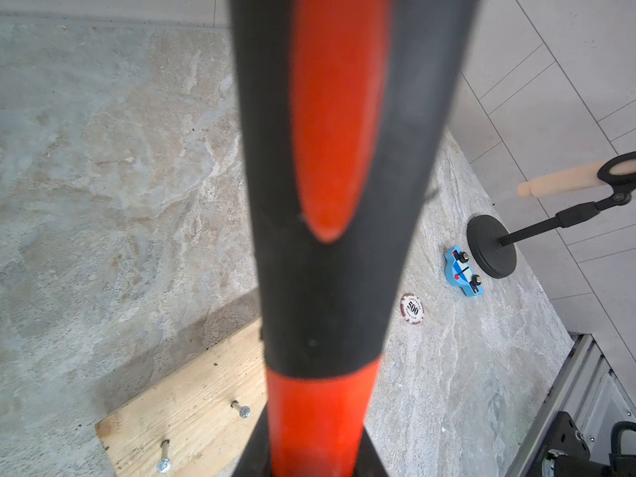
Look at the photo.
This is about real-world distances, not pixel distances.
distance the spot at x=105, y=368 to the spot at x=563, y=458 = 0.567 m.
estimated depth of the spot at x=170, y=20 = 0.359 m.
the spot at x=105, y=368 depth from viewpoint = 0.211 m.
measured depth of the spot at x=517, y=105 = 0.533 m.
